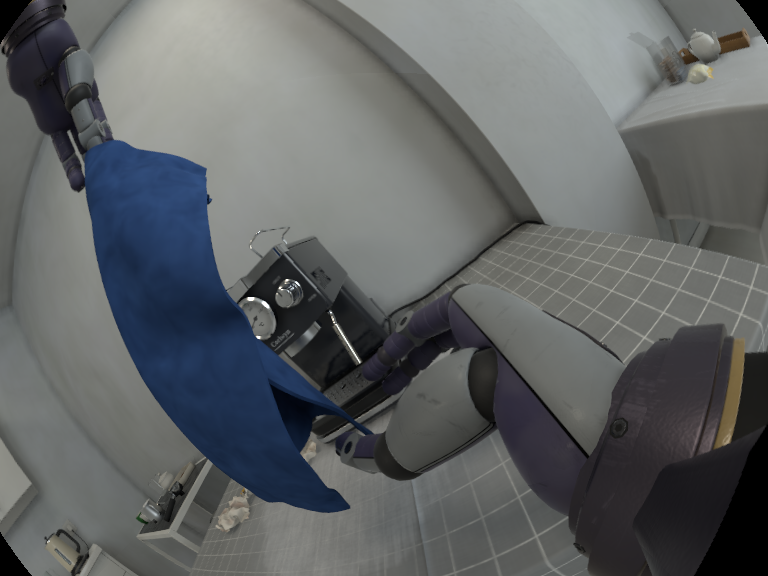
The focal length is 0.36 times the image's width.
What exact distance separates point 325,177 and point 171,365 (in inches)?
22.83

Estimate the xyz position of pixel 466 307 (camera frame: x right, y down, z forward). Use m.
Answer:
(0.033, 0.008, 0.107)

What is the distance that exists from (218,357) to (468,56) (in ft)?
2.211

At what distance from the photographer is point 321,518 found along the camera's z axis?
270 mm

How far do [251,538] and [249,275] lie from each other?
456 millimetres

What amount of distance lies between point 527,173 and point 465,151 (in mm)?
173

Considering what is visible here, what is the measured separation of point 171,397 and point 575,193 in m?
0.746

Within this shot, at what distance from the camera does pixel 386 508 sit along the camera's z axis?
0.234 m

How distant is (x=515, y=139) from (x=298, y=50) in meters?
0.595

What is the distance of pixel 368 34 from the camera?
448 millimetres

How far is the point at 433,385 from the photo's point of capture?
0.081 metres

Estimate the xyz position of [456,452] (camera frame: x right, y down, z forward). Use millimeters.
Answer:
(24, 55, 79)

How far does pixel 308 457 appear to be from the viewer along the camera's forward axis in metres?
0.412

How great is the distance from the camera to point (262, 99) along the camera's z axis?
542mm

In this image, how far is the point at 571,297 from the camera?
298 mm

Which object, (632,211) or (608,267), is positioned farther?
(632,211)

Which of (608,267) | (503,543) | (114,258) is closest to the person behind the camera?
(114,258)

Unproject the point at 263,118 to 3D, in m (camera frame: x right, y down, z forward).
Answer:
(-0.306, -0.430, 0.557)

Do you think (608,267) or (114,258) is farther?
(608,267)

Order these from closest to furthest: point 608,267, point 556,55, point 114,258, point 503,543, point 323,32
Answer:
point 114,258 < point 503,543 < point 608,267 < point 556,55 < point 323,32

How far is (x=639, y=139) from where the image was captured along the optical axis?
0.476m

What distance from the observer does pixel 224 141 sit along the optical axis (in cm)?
56.5

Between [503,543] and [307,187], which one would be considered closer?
[503,543]
